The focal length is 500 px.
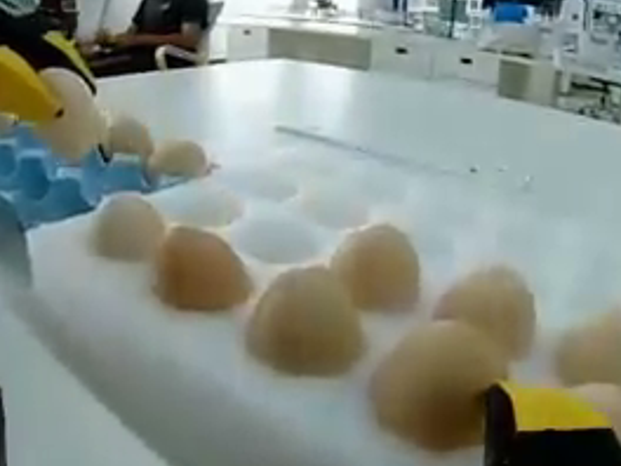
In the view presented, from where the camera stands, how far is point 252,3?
5.62m

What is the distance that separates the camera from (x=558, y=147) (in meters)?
0.62

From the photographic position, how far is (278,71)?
1.01 meters

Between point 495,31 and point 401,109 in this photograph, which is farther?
point 495,31

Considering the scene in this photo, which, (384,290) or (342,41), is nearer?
(384,290)

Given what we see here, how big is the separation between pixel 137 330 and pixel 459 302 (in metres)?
0.12

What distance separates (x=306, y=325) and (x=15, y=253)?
0.21 metres

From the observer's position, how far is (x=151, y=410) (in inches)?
6.76

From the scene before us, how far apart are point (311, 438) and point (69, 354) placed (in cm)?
12.3

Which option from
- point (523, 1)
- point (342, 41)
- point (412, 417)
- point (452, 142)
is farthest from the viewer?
point (523, 1)

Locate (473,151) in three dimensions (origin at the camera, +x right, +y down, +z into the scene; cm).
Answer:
(19.5, -9.0, 56.0)

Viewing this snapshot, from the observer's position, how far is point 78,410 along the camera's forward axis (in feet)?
0.56

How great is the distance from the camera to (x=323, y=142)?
1.782 ft

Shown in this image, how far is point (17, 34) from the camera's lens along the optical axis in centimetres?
23.9

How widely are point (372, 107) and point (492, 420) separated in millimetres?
696

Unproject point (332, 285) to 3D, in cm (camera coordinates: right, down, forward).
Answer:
(0.8, 1.9, 17.6)

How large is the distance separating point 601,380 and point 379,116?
583 mm

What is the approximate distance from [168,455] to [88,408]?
0.131 feet

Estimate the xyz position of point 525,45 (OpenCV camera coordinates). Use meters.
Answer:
(1.287, -1.032, 2.561)

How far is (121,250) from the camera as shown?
21.4cm

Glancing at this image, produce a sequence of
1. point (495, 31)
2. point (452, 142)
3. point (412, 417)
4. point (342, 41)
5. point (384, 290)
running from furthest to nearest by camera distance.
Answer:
point (342, 41) → point (495, 31) → point (452, 142) → point (384, 290) → point (412, 417)

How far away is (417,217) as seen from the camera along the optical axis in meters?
0.29

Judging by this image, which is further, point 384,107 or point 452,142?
point 384,107
